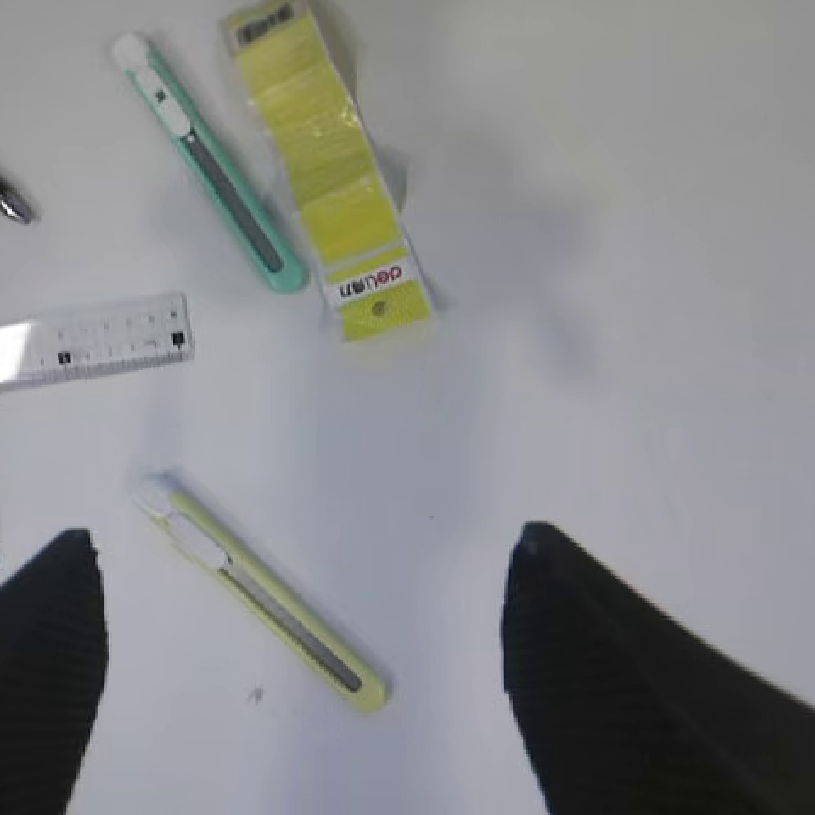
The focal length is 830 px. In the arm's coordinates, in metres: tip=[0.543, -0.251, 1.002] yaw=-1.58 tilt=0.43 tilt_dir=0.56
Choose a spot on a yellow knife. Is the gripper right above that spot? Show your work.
Yellow knife: at (260, 593)
Spot straight below the gripper: (416, 407)
Offset right in the image ≈ -0.060 m
Offset up in the image ≈ -0.075 m
Image right, in the arm's axes = (cos(yaw), sin(yaw)) = (cos(-1.58), sin(-1.58)) = (-0.009, -1.000)
Image up, in the arm's axes = (-sin(yaw), cos(yaw)) = (1.000, -0.009)
Move = offset right * image right + offset up * image up = -0.060 * (-0.009, -1.000) + (-0.075) * (1.000, -0.009) = (-0.074, 0.061) m
Target = tip + move = (0.543, -0.251) + (-0.074, 0.061) = (0.469, -0.190) m
Length of the move = sqrt((-0.074)^2 + 0.061^2) = 0.096 m
Lined up (within 0.02 m)? 0.096 >= 0.02, so no
